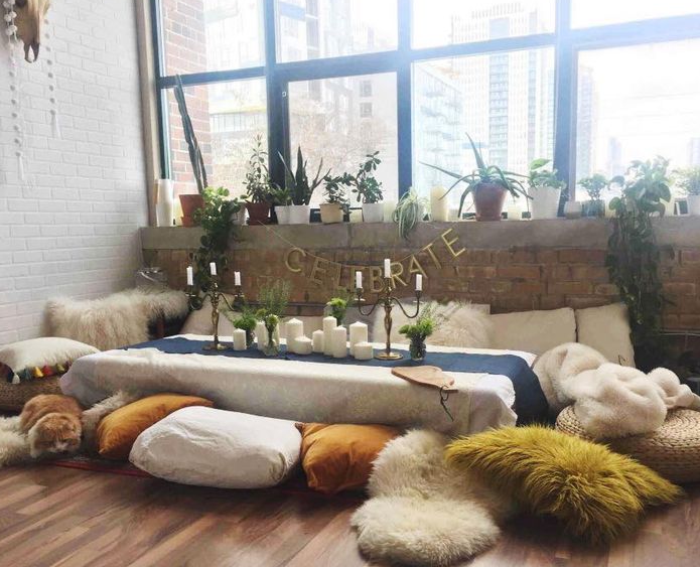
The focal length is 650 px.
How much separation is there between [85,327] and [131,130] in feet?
5.77

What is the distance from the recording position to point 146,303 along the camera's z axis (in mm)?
4580

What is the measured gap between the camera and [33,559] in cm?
224

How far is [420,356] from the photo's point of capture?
3164 millimetres

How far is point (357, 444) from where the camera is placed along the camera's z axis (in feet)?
8.83

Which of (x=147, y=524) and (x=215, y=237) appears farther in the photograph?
(x=215, y=237)

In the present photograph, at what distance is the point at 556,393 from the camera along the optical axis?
3.35 metres

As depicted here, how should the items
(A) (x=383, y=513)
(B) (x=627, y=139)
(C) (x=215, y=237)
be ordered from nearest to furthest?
(A) (x=383, y=513) → (B) (x=627, y=139) → (C) (x=215, y=237)

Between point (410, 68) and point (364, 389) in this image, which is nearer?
point (364, 389)

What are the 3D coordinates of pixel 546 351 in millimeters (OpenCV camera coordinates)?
(1105, 385, 3675)

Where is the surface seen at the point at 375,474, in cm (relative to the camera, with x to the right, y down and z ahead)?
(10, 76, 257)

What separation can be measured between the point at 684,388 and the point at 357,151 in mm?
2712

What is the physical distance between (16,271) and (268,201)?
175 centimetres

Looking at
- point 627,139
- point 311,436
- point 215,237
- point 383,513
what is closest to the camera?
point 383,513

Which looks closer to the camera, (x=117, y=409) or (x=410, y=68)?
(x=117, y=409)

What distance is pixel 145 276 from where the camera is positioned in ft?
16.6

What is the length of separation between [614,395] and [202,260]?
314 cm

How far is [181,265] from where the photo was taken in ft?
16.9

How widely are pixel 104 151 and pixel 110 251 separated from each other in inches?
29.7

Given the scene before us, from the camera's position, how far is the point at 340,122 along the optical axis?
4819mm

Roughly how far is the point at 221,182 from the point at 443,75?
194cm

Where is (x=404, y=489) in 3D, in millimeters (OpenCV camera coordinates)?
(205, 780, 2462)

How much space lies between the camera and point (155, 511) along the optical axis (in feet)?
8.55
